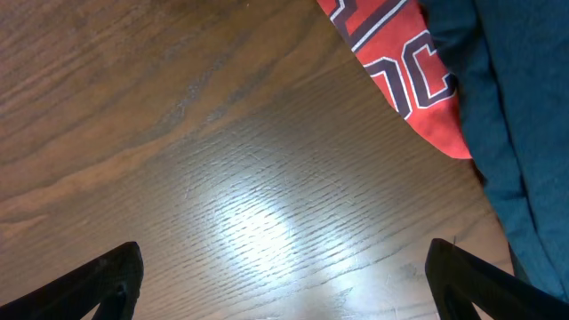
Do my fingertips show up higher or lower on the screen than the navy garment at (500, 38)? The fingertips are lower in the picture.
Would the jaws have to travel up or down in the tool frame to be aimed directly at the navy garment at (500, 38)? Go up.
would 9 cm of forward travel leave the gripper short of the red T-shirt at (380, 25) Yes.
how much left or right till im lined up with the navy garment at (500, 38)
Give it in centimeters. Looks like 11.9 cm right.
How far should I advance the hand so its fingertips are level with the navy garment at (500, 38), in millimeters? Close to 98 mm.
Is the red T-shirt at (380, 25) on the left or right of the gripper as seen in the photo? Right for the red T-shirt at (380, 25).
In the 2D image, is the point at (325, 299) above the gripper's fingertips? No.
